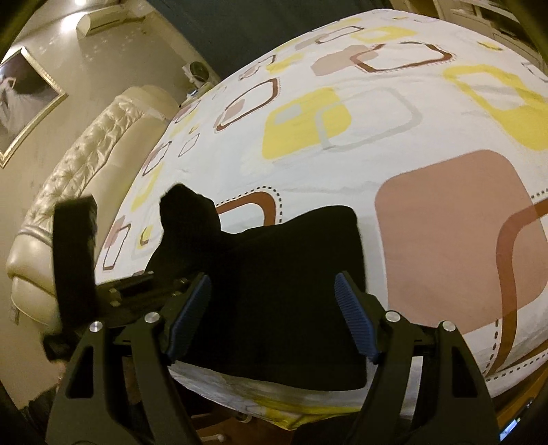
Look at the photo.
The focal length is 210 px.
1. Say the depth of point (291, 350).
approx. 5.9 inches
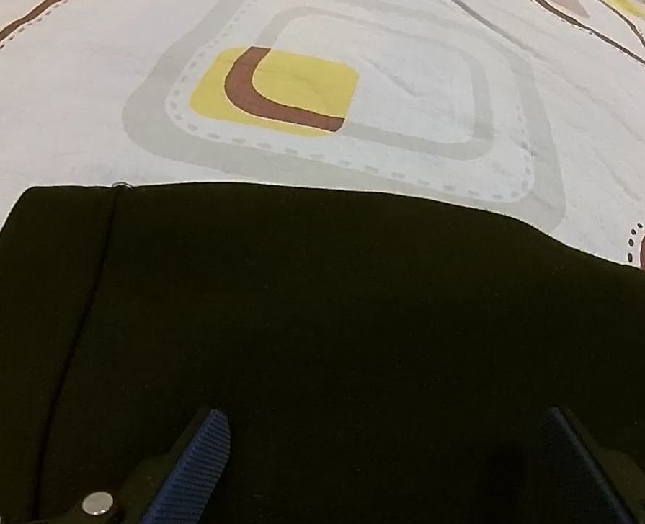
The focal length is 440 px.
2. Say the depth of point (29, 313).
approx. 4.6 inches
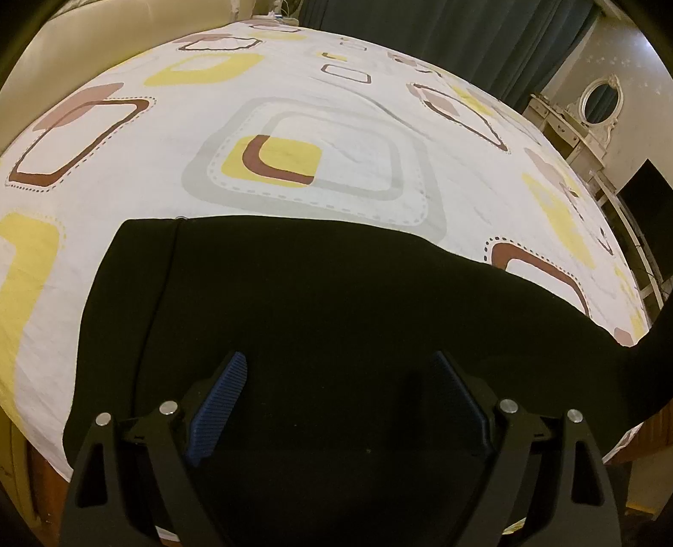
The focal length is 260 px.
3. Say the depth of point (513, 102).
approx. 78.8 inches
